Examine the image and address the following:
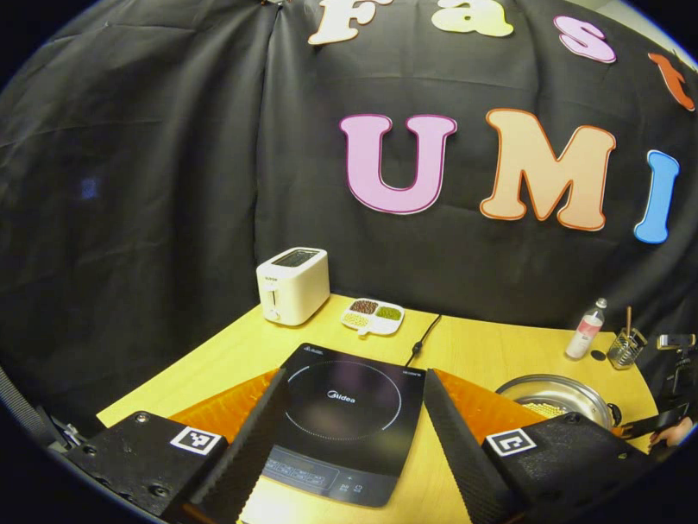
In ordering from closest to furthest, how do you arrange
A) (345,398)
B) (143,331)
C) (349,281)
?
(345,398) < (143,331) < (349,281)

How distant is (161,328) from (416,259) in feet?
2.418

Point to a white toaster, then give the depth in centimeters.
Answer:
[293, 285], 61.3 centimeters

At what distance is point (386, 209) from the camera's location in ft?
2.277

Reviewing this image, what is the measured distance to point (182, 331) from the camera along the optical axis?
67.8cm

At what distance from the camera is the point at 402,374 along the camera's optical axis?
0.458 m

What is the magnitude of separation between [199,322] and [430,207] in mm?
760

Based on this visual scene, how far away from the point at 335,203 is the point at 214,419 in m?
0.704

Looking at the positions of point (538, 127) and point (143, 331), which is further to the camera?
point (143, 331)

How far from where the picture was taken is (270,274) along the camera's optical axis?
61.0cm

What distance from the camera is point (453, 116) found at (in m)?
0.547

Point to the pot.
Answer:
(587,391)

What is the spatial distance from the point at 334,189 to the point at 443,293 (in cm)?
44.2

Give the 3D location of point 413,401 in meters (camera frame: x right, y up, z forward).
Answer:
(0.104, -0.264, 0.393)

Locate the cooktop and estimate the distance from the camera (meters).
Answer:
(345,417), 0.356 meters

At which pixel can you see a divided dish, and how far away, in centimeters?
[373, 316], 71.4 centimeters

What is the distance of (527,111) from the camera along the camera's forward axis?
45.9 cm

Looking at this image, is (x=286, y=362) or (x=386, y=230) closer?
(x=286, y=362)

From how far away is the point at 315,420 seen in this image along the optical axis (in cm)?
34.4

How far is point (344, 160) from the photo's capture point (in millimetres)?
694

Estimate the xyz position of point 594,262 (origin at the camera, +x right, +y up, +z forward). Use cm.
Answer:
(64.3, -1.2, 51.0)
